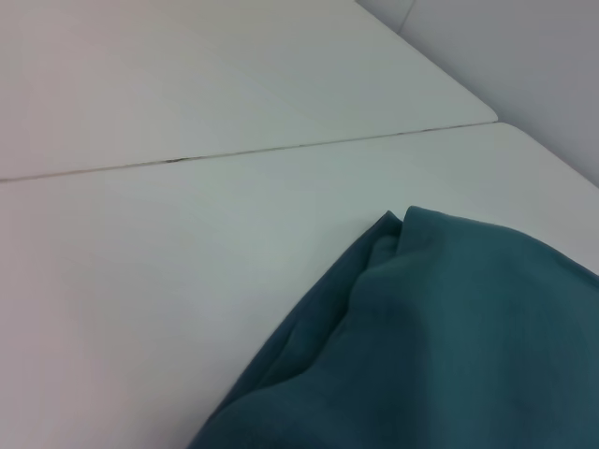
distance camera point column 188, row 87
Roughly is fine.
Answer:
43 cm
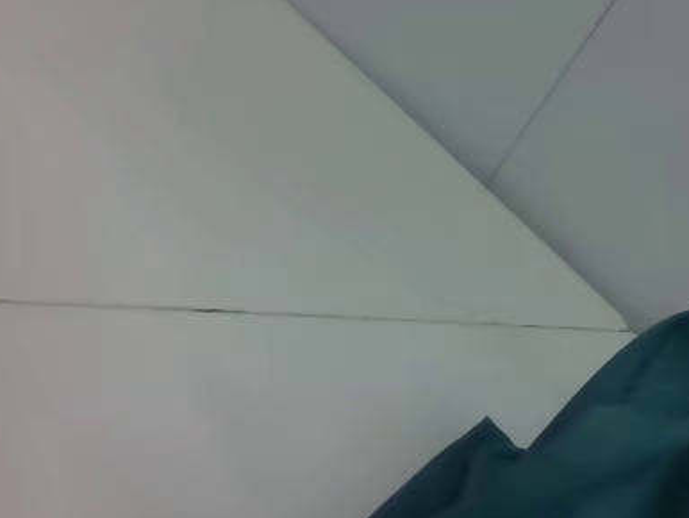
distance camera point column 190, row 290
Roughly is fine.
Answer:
50 cm
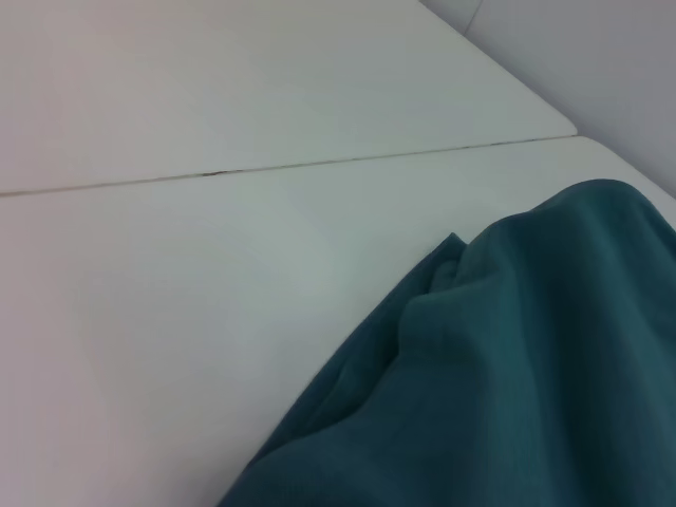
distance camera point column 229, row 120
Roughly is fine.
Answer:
41 cm
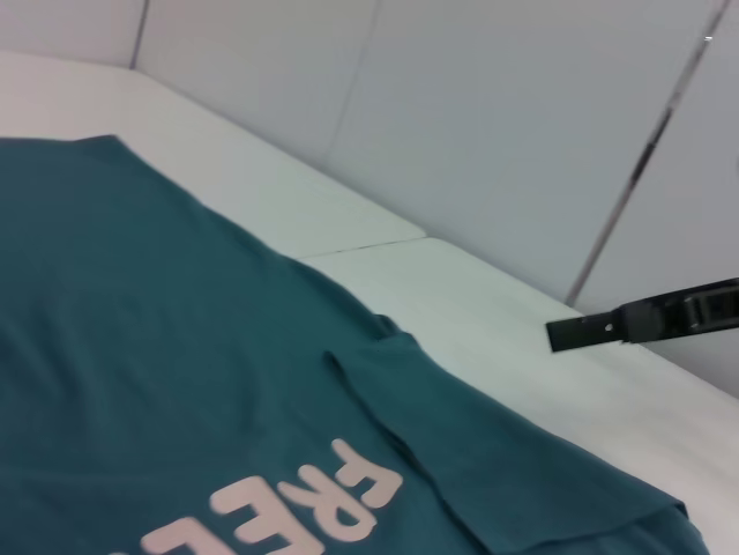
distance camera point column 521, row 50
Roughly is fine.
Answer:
83 cm
